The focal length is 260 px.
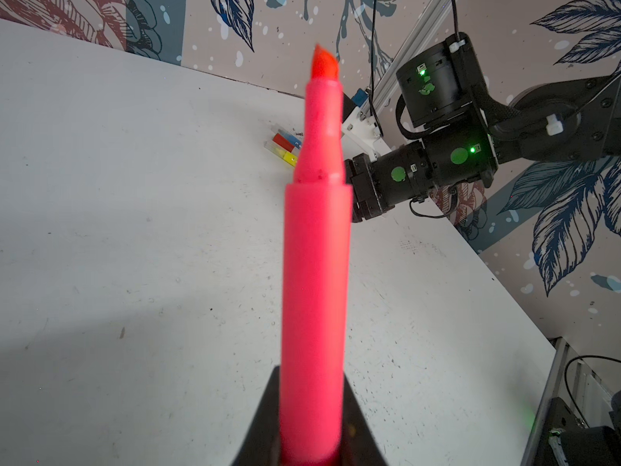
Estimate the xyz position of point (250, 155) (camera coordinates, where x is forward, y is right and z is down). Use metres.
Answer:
(0.405, -0.094, -0.113)

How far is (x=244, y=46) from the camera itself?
1.742 ft

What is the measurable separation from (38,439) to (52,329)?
0.200 ft

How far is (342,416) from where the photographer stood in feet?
0.209

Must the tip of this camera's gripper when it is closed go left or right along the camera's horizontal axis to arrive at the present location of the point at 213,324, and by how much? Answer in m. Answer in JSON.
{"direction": "left", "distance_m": 0.085}

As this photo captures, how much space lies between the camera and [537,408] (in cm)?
39.6

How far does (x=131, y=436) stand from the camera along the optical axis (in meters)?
0.171

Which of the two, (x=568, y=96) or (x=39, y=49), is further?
(x=39, y=49)

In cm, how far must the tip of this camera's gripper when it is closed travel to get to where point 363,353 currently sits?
22.7

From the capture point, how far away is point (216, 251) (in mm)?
279

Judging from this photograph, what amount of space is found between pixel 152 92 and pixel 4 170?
213 mm

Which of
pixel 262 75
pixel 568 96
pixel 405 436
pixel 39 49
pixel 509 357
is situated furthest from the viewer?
pixel 262 75

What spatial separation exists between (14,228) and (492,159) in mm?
419

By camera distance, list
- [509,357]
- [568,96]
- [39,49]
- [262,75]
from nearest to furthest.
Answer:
[568,96]
[39,49]
[509,357]
[262,75]

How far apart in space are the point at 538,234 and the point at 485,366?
353 mm

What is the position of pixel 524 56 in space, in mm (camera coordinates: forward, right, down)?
(554, 451, -349)

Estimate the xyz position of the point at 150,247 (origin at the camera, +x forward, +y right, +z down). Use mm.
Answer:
(247, -153, 13)

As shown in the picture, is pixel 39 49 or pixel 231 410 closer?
pixel 231 410

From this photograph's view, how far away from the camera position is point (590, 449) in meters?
0.320

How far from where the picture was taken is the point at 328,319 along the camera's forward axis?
2.14 inches

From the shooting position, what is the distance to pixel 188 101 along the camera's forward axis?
0.408 meters

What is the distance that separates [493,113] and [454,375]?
0.298 m

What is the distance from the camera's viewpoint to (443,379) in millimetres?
336

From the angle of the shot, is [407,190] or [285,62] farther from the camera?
[285,62]

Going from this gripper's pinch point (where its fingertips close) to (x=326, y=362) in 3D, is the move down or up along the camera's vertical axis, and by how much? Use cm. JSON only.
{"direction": "up", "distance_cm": 2.4}

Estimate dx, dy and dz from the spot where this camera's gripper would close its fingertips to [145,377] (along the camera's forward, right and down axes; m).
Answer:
(0.097, -0.118, 0.050)

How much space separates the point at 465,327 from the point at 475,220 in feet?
1.120
